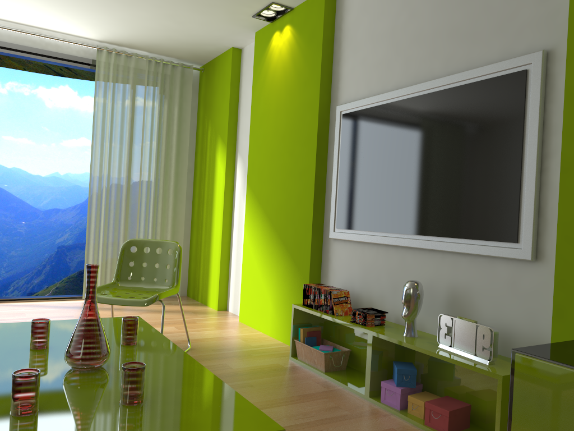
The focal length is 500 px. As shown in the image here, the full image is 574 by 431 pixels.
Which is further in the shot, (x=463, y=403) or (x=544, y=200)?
(x=463, y=403)

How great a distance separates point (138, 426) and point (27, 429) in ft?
0.97

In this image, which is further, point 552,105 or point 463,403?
point 463,403

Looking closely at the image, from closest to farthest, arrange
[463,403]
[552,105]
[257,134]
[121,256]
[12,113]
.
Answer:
[552,105]
[463,403]
[121,256]
[257,134]
[12,113]

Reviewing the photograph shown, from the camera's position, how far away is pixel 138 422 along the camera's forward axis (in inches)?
57.3

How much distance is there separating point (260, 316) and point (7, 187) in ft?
27.1

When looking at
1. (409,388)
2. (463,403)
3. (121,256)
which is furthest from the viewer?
(121,256)

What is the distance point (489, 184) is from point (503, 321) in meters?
0.65

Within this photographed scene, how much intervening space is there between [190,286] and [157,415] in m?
4.18

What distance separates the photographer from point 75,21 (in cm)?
450

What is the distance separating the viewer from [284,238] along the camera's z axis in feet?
12.8

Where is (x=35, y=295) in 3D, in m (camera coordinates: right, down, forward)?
(-5.29, 1.68, 10.46)

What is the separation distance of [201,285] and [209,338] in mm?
1550

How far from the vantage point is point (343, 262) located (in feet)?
11.2

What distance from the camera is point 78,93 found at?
1069cm

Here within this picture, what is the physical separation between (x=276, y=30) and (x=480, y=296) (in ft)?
9.27

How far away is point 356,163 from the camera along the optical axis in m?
3.30

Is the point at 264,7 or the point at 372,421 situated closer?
the point at 372,421

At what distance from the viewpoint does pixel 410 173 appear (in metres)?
2.87

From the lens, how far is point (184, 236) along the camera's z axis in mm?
5684

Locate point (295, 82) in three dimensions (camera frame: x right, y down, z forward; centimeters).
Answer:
(7, -103, 388)

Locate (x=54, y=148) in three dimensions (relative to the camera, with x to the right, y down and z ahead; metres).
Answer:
(-4.93, -1.41, 10.55)

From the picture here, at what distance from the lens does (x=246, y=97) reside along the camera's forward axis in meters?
4.85
